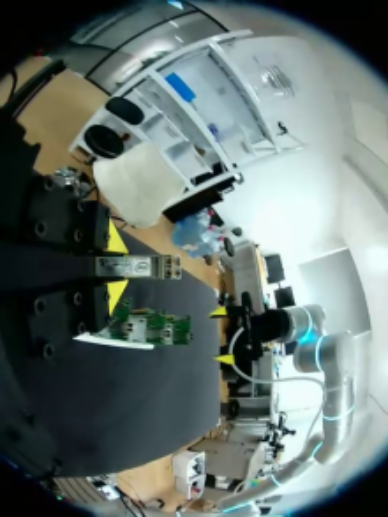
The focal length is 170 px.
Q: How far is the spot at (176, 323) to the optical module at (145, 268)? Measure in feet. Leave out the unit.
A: 0.9
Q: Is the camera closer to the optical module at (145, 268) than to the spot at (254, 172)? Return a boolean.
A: true
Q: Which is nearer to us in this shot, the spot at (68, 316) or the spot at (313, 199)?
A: spot at (68, 316)
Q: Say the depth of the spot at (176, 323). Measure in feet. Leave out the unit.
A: 1.2
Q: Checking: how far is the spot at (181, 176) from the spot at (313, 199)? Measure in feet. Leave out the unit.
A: 6.9
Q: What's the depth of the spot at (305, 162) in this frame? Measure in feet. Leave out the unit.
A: 4.9
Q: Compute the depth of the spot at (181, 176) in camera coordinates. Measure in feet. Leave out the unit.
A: 3.8
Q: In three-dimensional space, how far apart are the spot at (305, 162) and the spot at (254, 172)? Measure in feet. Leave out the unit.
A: 2.5
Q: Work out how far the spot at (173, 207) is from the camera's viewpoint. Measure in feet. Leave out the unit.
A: 6.4
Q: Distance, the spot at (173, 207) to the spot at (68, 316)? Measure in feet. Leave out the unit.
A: 6.6
